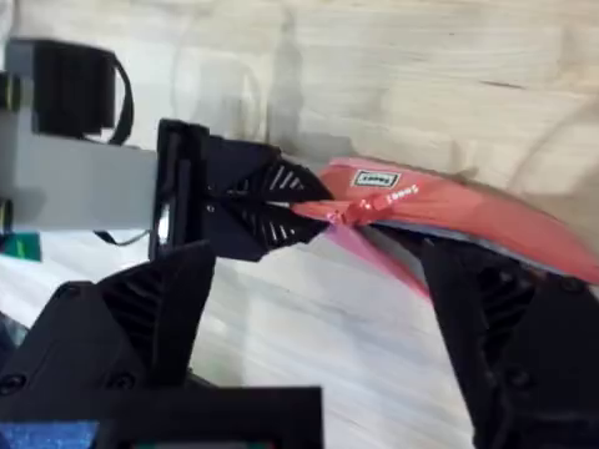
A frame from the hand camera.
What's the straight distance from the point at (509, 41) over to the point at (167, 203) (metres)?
0.282 metres
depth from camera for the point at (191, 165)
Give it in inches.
12.7 inches
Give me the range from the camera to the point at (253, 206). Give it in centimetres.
34.0 centimetres
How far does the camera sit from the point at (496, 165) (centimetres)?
35.8 centimetres
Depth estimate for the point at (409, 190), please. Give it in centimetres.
33.2 centimetres
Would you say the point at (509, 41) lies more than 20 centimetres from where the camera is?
yep
